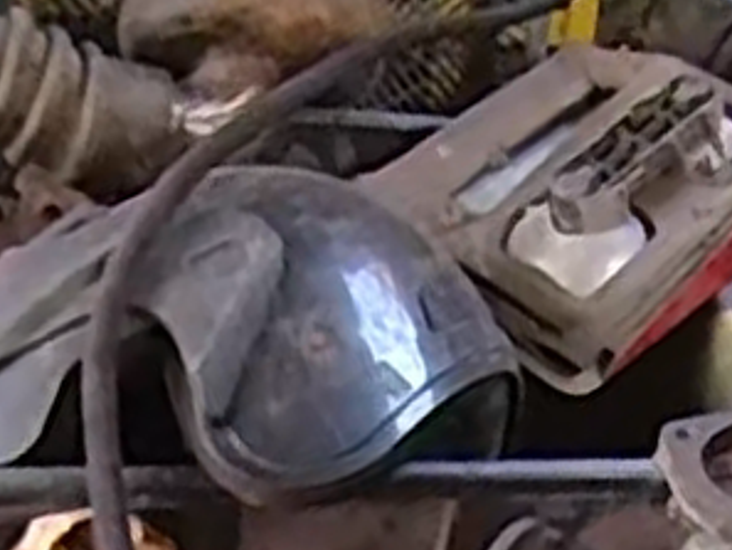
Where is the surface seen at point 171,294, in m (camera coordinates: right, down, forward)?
(-0.089, 0.010, 0.768)

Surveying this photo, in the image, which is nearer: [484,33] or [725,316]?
[725,316]

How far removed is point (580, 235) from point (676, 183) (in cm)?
6.8

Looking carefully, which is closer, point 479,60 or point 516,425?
point 516,425

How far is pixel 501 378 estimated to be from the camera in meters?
0.86

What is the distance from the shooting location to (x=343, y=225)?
834mm

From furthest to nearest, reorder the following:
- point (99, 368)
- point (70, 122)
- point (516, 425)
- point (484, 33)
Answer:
point (484, 33) → point (70, 122) → point (516, 425) → point (99, 368)

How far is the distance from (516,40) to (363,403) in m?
0.47

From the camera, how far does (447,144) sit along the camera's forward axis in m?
1.04

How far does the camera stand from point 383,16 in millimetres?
1001

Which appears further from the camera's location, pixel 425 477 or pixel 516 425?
pixel 516 425

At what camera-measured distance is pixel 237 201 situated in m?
0.81

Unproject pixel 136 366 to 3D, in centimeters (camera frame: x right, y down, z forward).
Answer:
(-10.5, 4.3, 77.0)

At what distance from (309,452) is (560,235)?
0.27 meters

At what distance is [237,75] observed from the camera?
1.00 m

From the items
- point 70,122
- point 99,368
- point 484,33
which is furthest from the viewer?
point 484,33

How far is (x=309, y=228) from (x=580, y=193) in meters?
0.18

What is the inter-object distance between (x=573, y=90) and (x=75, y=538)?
480mm

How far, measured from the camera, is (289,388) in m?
0.75

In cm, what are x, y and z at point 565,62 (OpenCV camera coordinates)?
(13.1, -14.0, 106.2)

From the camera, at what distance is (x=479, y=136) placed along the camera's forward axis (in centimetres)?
104.3

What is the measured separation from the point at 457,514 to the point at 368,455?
2.77 inches

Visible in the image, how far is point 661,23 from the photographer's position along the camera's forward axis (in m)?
1.27
